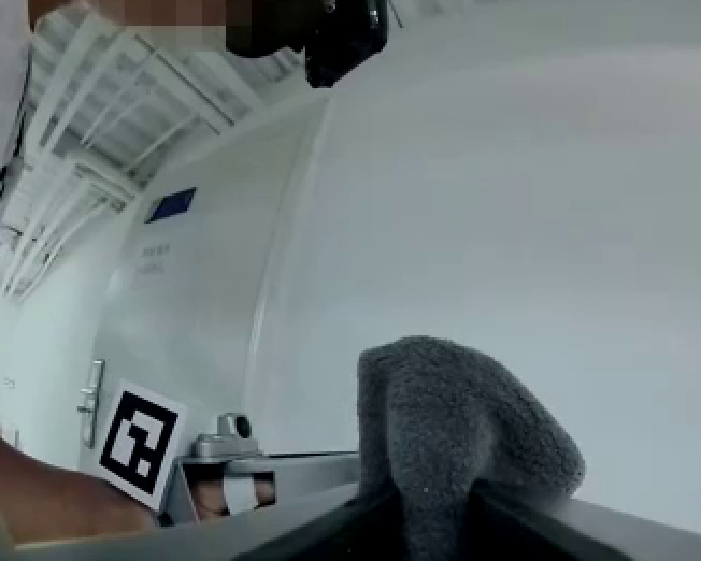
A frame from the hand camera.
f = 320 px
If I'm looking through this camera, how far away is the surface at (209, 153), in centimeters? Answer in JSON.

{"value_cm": 140.0}

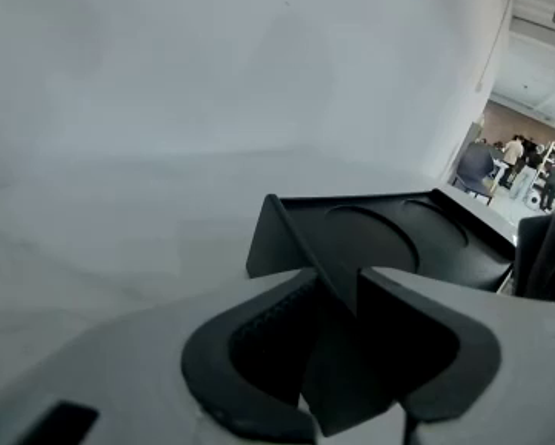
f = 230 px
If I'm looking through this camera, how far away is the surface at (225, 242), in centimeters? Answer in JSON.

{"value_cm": 28.2}

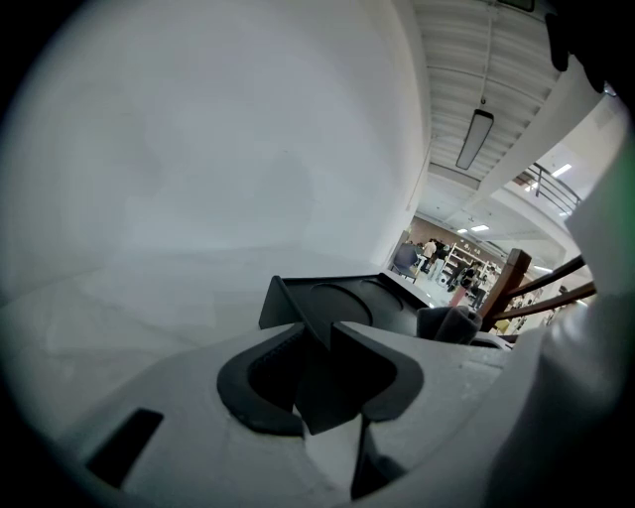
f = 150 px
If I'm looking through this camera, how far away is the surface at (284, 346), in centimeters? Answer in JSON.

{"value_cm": 7.7}

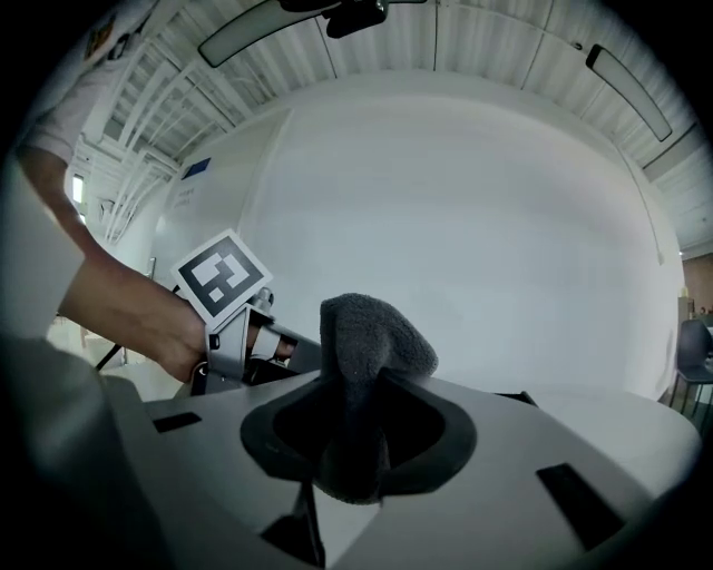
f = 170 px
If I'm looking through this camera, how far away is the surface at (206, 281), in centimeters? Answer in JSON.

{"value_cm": 10.8}

